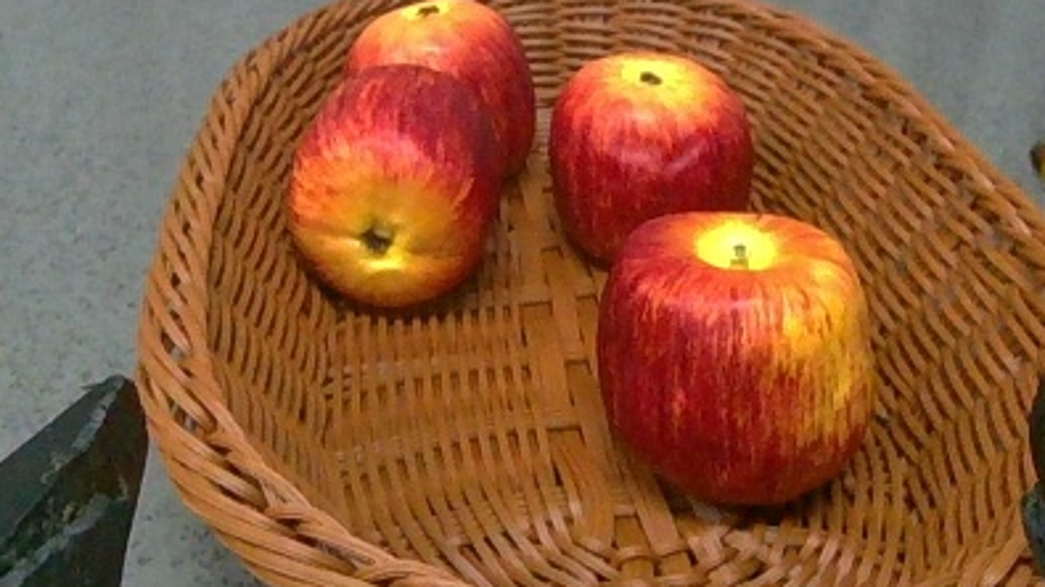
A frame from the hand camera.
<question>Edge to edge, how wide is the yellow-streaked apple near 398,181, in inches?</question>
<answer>2.5</answer>
